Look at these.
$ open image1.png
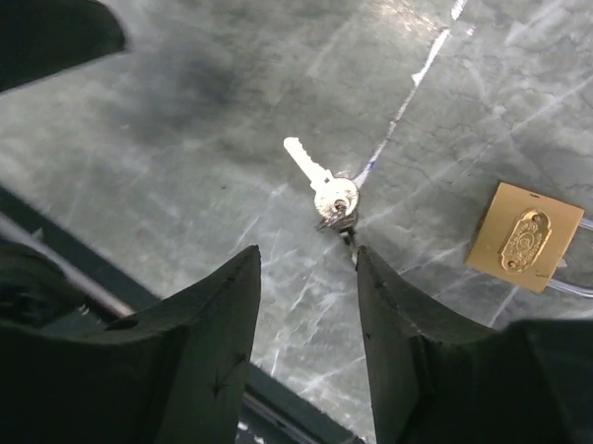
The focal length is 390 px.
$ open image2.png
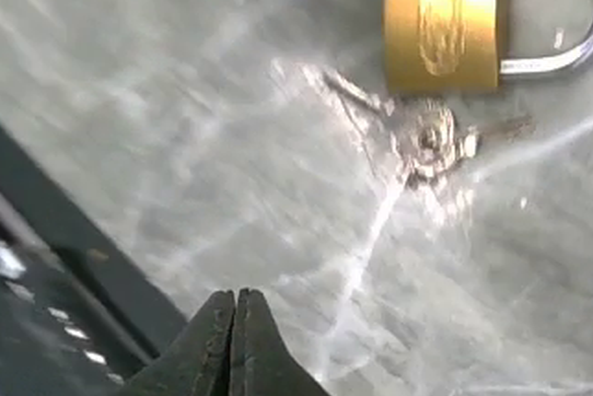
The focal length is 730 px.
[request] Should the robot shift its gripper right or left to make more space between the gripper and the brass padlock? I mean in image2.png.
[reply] left
